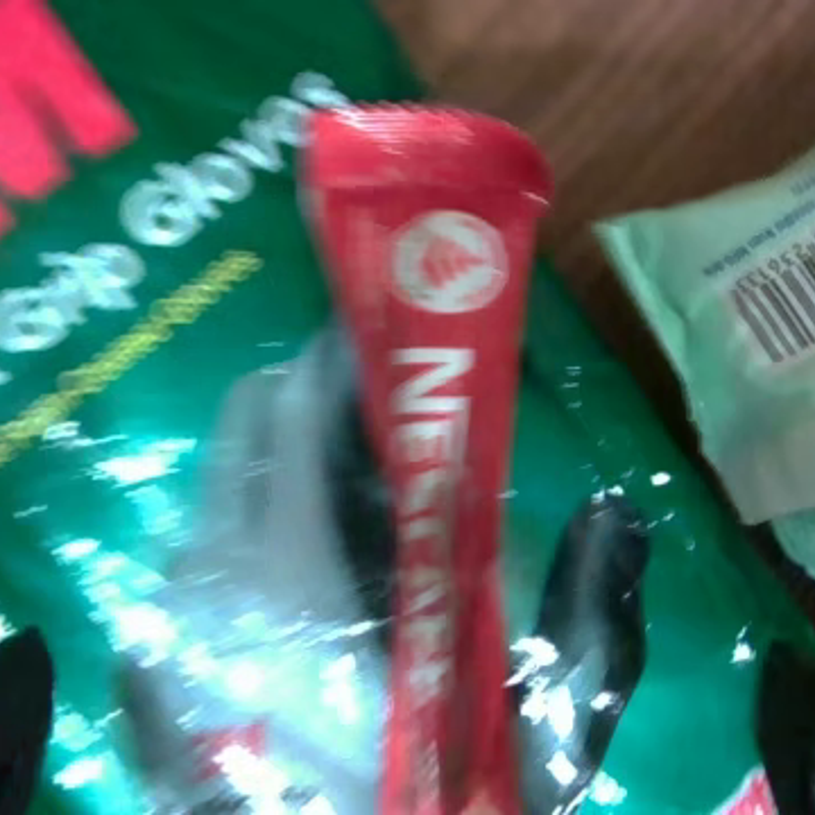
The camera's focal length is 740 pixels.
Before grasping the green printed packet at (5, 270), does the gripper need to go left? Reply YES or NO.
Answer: YES
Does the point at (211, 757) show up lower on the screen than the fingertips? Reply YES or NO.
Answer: YES
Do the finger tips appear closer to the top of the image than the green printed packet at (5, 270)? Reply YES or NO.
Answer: NO
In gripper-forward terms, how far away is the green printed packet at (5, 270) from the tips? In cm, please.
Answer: 4.0 cm
